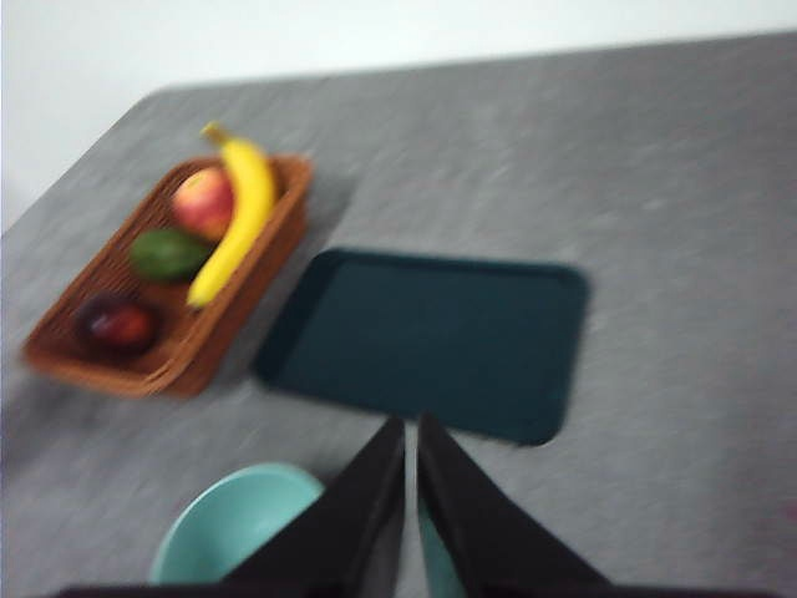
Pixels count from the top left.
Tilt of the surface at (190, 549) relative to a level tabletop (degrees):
62
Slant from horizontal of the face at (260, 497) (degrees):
71
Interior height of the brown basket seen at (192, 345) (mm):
52
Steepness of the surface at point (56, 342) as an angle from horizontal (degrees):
68
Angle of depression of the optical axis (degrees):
47
